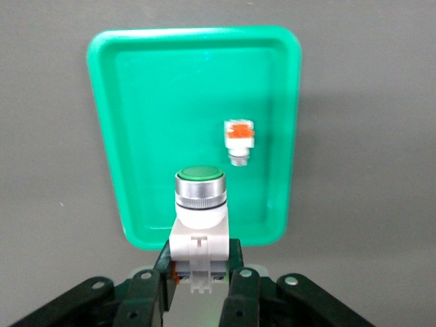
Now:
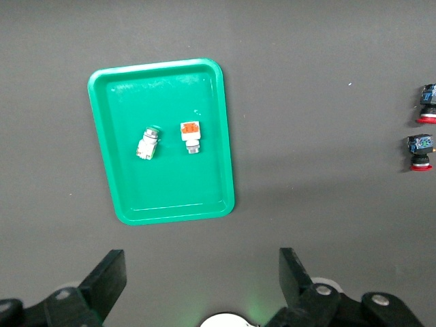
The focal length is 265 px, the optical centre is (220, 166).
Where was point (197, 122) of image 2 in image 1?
[251, 124]
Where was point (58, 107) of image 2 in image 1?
[41, 83]
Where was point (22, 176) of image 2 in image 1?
out of view
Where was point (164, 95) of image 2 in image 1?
[204, 78]
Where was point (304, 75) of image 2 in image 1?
[412, 64]
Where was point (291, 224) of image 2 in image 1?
[345, 253]
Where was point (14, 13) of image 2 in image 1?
out of view
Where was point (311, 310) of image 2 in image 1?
on the gripper
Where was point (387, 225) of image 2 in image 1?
out of view
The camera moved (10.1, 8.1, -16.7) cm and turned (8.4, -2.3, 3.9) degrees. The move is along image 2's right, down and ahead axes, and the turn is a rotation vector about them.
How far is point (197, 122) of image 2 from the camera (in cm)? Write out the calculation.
Same point in image 1: (251, 124)
Lens distortion: small
Without the rotation = (251, 124) rotated by (-8.4, 2.3, -3.9) degrees = (260, 161)
Disparity in x = 260 - 197 = 63 px
Pixels from centre = 260 - 220 = 40 px
Depth = (focal length · move right - pixels from centre · move ahead) / disparity = (265 · 10.1 - 40 · (-16.7)) / 63 = (2676.5 - (-668)) / 63 = 3344.5 / 63 = 53.1 cm
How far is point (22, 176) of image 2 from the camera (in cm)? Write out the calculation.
Same point in image 1: out of view, so can't triangulate
Depth ≈ 58.3 cm
